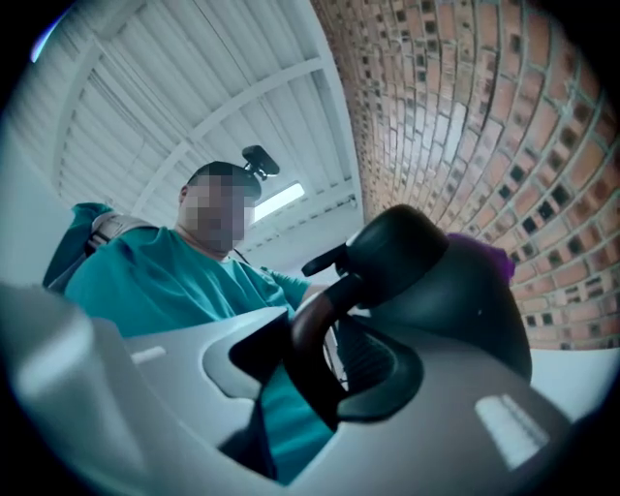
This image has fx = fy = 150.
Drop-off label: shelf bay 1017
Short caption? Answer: Fisheye view up at a worker by a brick wall
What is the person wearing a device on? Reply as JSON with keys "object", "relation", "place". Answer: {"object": "black device", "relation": "on", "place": "person's head"}
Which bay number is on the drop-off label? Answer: The drop-off label says bay 1017.
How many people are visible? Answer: One person
Which sits in front relative to the camera, the point at <334, 184> or the dark handle at <313, 339>? Answer: the dark handle at <313, 339>
How far does the point at <334, 184> sit from the point at <292, 175>? Answer: about 69cm
